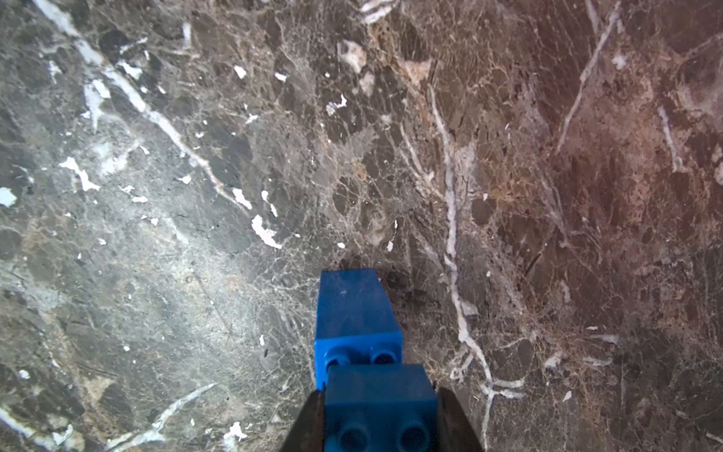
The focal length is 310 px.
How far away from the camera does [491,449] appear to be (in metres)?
0.217

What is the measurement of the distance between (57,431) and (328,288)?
0.579ft

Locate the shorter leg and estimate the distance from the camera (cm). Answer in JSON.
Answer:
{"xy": [356, 308], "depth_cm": 13.7}

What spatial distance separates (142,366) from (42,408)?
0.057 meters

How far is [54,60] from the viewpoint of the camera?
15.5 cm

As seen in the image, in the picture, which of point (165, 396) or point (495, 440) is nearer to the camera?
point (165, 396)

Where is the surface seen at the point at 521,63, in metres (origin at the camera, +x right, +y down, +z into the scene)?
(0.093, -0.088, 0.176)

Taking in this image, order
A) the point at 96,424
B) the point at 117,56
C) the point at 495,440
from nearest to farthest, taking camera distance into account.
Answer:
1. the point at 117,56
2. the point at 96,424
3. the point at 495,440

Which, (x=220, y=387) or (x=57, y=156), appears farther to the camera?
(x=220, y=387)

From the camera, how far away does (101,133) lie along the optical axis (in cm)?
16.2

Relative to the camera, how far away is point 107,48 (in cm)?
15.7

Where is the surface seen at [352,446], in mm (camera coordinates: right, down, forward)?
(-2, 55, 84)

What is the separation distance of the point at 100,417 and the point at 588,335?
1.024ft

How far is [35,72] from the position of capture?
0.155 meters

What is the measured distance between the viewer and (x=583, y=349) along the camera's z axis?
0.211m

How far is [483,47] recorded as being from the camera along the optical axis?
172 mm

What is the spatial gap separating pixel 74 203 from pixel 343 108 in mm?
146

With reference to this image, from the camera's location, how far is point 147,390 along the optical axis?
7.33 inches
